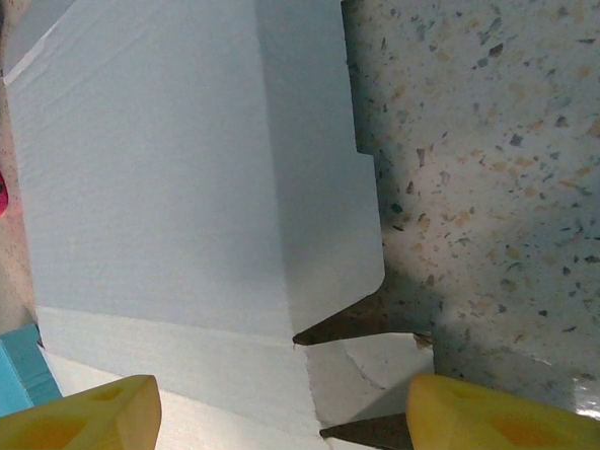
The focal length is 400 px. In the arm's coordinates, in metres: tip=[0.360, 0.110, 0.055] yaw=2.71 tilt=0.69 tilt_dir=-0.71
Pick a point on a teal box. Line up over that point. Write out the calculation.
Teal box: pixel (22, 382)
Where the gripper would land: (318, 365)
Gap right in the image ≈ -0.278 m
Gap up in the image ≈ -0.128 m
Image right, in the arm's axes = (cos(yaw), sin(yaw)) = (cos(2.71), sin(2.71)) = (-0.908, 0.418)
Image up, in the arm's axes = (-sin(yaw), cos(yaw)) = (-0.418, -0.908)
Move = gap right × image right + gap up × image up = -0.278 × (-0.908, 0.418) + (-0.128) × (-0.418, -0.908) = (0.306, 0.000) m
Goal = tip + move = (0.360, 0.110) + (0.306, 0.000) = (0.666, 0.110) m
Distance to move = √(0.306² + 0.000²) = 0.306 m
Lined up before moving (within 0.02 m)? 0.306 ≥ 0.02, so no
